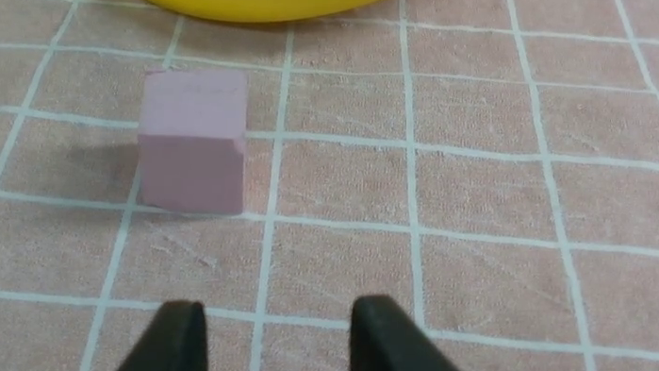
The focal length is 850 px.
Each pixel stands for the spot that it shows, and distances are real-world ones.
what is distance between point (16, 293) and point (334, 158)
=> 120 millimetres.
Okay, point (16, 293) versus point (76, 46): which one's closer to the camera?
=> Point (16, 293).
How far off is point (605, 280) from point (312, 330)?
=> 96 millimetres.
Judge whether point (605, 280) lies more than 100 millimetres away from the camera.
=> Yes.
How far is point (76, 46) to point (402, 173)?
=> 145 millimetres.
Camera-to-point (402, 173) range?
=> 309 millimetres.
